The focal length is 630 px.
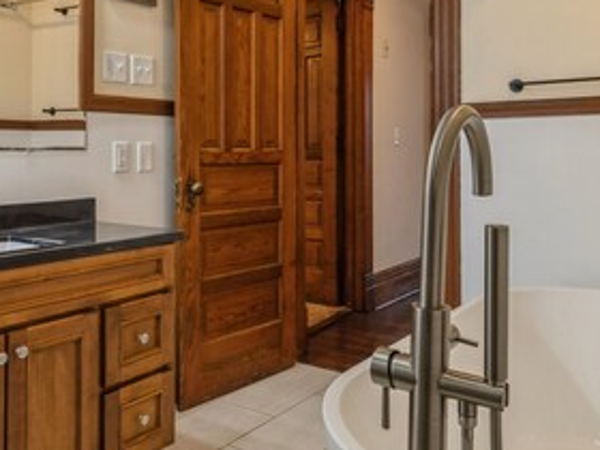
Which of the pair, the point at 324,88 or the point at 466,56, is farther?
the point at 324,88

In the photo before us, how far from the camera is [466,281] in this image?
2.72m

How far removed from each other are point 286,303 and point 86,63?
1536 mm

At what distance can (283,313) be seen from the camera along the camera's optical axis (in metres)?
3.22

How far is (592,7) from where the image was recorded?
7.90ft

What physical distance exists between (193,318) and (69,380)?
0.97 m

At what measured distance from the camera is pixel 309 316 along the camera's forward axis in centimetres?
422

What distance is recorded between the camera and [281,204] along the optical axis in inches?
123

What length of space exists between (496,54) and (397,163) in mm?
2162

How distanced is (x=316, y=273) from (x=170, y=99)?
208 centimetres

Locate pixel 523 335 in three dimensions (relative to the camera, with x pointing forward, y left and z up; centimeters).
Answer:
(225, -75, -36)

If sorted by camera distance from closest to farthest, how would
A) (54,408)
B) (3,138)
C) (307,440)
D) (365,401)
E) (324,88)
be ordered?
1. (365,401)
2. (54,408)
3. (3,138)
4. (307,440)
5. (324,88)

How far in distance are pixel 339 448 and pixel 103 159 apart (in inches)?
67.2

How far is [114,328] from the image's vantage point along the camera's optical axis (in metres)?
1.92

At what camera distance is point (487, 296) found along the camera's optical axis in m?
0.88

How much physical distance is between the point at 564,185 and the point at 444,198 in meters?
1.97

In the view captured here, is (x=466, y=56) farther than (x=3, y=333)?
Yes

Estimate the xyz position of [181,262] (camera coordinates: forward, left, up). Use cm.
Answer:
(271, 51, -15)

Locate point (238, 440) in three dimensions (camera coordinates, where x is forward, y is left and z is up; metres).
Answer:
(2.49, 0.24, -0.80)

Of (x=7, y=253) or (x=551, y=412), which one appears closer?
(x=7, y=253)

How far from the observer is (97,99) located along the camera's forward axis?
7.80 ft

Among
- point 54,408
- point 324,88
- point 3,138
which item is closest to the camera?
point 54,408

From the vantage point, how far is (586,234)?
8.27 ft
